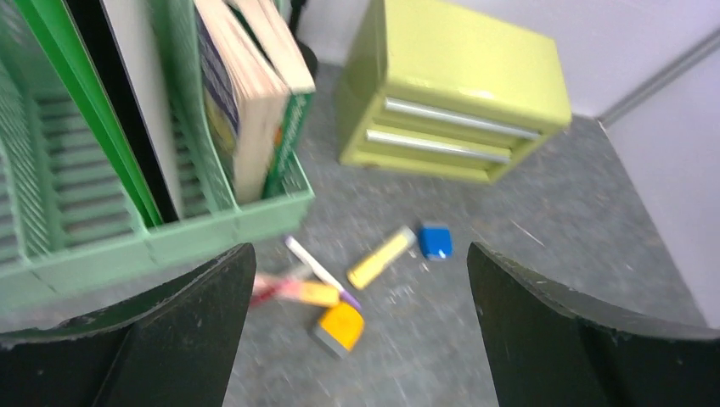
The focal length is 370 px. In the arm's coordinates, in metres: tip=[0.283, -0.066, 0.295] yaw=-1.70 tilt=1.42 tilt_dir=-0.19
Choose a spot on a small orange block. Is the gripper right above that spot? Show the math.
Small orange block: at (339, 326)
Where the gripper would land: (261, 353)
Offset right in the image ≈ 0.078 m
Offset up in the image ≈ 0.029 m
Image right, in the arm's axes = (cos(yaw), sin(yaw)) = (cos(-1.70), sin(-1.70)) = (-0.129, -0.992)
Image up, in the arm's axes = (-sin(yaw), cos(yaw)) = (0.992, -0.129)
Move = offset right × image right + offset up × image up = 0.078 × (-0.129, -0.992) + 0.029 × (0.992, -0.129) = (0.019, -0.081) m
Goal = tip + move = (0.283, -0.066) + (0.019, -0.081) = (0.302, -0.147) m
Distance to move = √(0.019² + (-0.081)²) = 0.083 m
Lined up (within 0.02 m)? 0.083 ≥ 0.02, so no
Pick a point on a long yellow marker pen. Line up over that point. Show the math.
Long yellow marker pen: at (380, 256)
Where the gripper would land: (261, 353)
Offset right in the image ≈ 0.133 m
Offset up in the image ≈ 0.122 m
Image right, in the arm's axes = (cos(yaw), sin(yaw)) = (cos(-1.70), sin(-1.70)) = (-0.129, -0.992)
Image up, in the arm's axes = (-sin(yaw), cos(yaw)) = (0.992, -0.129)
Move = offset right × image right + offset up × image up = 0.133 × (-0.129, -0.992) + 0.122 × (0.992, -0.129) = (0.104, -0.148) m
Goal = tip + move = (0.283, -0.066) + (0.104, -0.148) = (0.387, -0.214) m
Distance to move = √(0.104² + (-0.148)²) = 0.181 m
Lined up before the move (within 0.02 m)? 0.181 ≥ 0.02, so no
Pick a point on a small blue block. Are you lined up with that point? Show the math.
Small blue block: at (435, 241)
Where the gripper would land: (261, 353)
Offset right in the image ≈ 0.214 m
Offset up in the image ≈ 0.154 m
Image right, in the arm's axes = (cos(yaw), sin(yaw)) = (cos(-1.70), sin(-1.70)) = (-0.129, -0.992)
Image up, in the arm's axes = (-sin(yaw), cos(yaw)) = (0.992, -0.129)
Move = offset right × image right + offset up × image up = 0.214 × (-0.129, -0.992) + 0.154 × (0.992, -0.129) = (0.125, -0.232) m
Goal = tip + move = (0.283, -0.066) + (0.125, -0.232) = (0.408, -0.298) m
Distance to move = √(0.125² + (-0.232)²) = 0.264 m
Lined up (within 0.02 m)? 0.264 ≥ 0.02, so no
